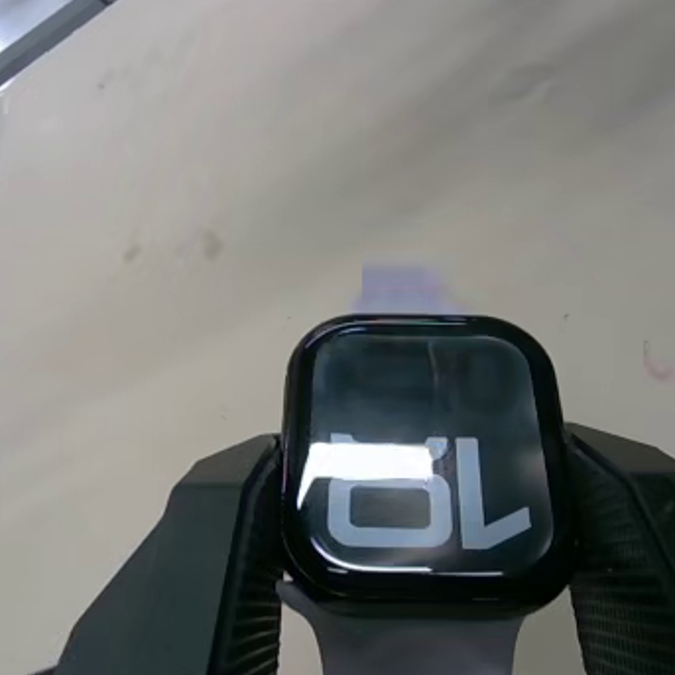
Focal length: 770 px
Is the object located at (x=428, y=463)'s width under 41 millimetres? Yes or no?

yes

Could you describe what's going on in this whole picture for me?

A smartwatch with a rounded black case sits between two dark gripper fingers, its face showing large upside-down characters and a bright reflection. Behind it is a pale, slightly smudged surface with a few faint marks. Part of a light-coloured strap can be seen below the watch.

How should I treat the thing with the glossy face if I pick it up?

Hold it gently by the sides of its case so the glass doesn't get scratched or cracked.

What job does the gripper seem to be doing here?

It seems to be grasping or picking up a smartwatch.

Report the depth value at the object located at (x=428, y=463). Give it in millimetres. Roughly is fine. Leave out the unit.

88

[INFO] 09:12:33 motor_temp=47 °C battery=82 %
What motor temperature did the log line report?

47 °C

